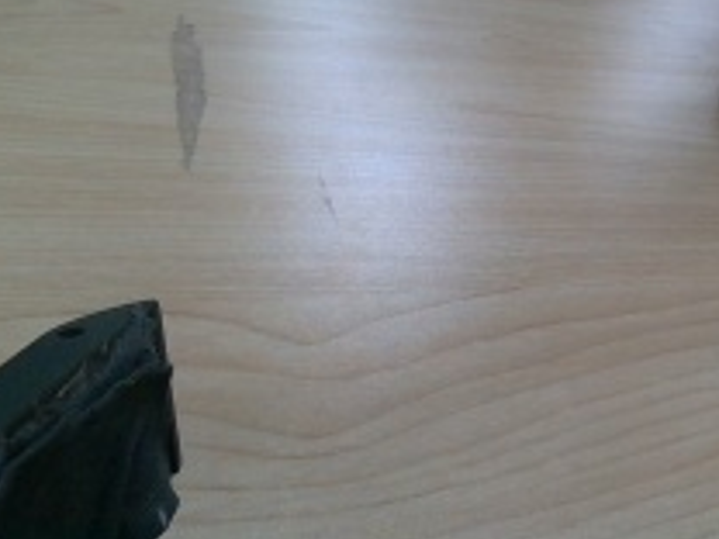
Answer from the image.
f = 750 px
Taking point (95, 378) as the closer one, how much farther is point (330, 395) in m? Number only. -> 0.08
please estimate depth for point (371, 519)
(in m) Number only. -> 0.13
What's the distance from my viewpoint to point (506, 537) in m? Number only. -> 0.13
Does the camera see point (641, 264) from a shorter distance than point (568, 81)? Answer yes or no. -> yes
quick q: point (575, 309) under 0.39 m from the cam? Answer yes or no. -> yes
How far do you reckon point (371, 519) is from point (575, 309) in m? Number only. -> 0.08
